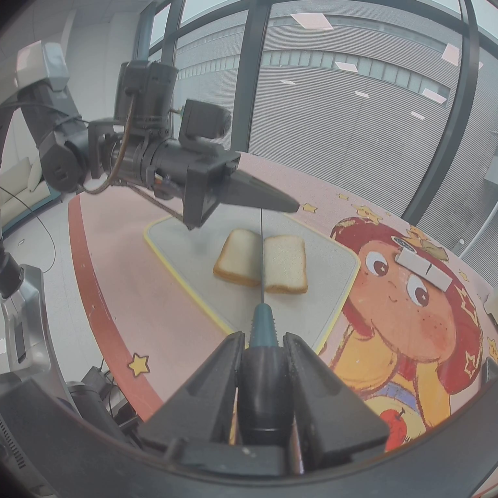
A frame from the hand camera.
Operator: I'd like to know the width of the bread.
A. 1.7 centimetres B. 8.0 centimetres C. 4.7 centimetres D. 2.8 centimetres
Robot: C
